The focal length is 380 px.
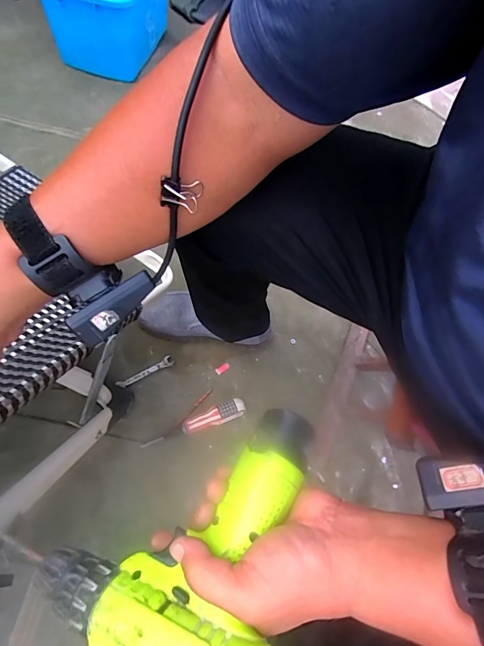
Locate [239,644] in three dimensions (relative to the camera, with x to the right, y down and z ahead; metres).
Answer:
(-0.001, 0.187, 0.220)

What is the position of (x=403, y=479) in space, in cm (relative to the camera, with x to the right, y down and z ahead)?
(29.3, 28.3, 68.5)

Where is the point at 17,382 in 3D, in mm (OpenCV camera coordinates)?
(-233, 62, 391)

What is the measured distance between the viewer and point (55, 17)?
0.921 metres

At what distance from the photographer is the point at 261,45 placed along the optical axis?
0.661ft

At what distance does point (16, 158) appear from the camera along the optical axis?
873 millimetres

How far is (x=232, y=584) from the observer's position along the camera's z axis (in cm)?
22.1

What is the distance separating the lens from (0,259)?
233mm

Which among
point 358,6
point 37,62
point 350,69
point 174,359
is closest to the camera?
point 358,6

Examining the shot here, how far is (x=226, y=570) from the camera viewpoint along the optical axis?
0.751ft

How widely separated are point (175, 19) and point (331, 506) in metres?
1.420

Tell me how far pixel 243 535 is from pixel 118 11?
45.35 inches

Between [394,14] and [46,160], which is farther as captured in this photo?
[46,160]

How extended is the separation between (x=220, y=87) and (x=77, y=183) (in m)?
0.104

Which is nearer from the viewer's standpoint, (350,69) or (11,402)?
(350,69)

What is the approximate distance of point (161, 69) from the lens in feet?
0.758

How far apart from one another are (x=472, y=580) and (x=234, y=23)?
33.0 cm

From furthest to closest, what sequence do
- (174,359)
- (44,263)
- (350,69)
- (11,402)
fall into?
(174,359) → (11,402) → (44,263) → (350,69)

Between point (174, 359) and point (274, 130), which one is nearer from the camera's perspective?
point (274, 130)

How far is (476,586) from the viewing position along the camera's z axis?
203 millimetres

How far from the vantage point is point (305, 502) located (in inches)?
10.56

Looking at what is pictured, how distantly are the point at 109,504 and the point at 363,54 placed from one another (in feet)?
2.072

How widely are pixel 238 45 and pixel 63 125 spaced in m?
0.904
